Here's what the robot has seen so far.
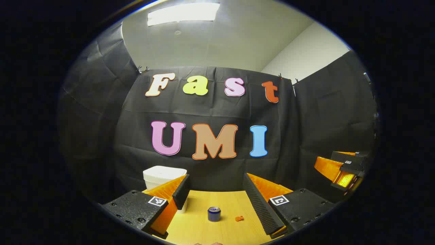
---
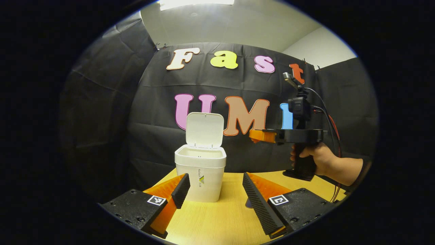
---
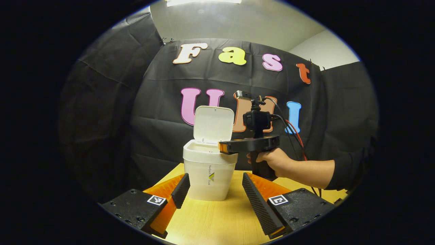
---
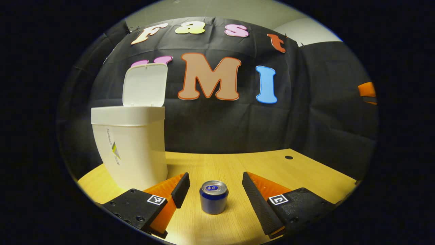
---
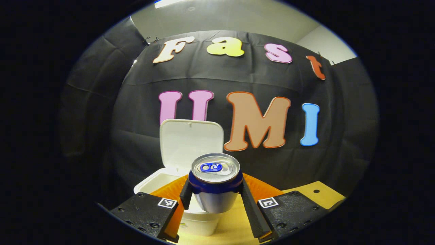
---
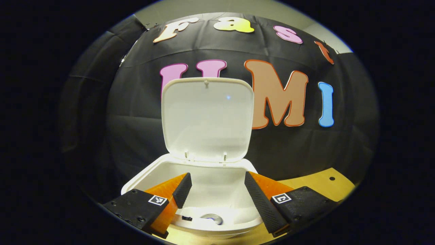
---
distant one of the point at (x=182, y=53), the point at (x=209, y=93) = The point at (x=182, y=53)
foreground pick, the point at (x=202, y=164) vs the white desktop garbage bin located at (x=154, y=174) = The white desktop garbage bin located at (x=154, y=174)
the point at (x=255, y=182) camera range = 103 millimetres
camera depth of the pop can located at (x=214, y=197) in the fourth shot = 154 millimetres
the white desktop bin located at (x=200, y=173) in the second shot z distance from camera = 340 millimetres
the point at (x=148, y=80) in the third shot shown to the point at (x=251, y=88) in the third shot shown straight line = 823 millimetres
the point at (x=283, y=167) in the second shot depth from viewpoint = 716 millimetres
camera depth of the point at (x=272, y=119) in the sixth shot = 395 millimetres
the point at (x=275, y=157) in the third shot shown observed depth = 197 millimetres
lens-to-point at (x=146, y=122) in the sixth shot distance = 438 millimetres
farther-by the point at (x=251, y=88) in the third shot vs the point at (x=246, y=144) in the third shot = 486 millimetres
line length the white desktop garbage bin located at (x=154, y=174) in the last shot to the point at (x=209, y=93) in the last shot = 205 millimetres
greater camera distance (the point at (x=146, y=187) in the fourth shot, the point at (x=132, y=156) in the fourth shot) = The point at (x=146, y=187) in the fourth shot
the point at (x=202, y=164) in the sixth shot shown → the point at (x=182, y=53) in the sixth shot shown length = 510 millimetres
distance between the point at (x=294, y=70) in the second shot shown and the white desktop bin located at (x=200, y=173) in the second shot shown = 1149 millimetres
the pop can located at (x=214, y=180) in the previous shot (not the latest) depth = 93 millimetres
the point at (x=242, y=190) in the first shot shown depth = 715 millimetres
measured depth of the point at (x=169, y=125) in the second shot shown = 736 millimetres
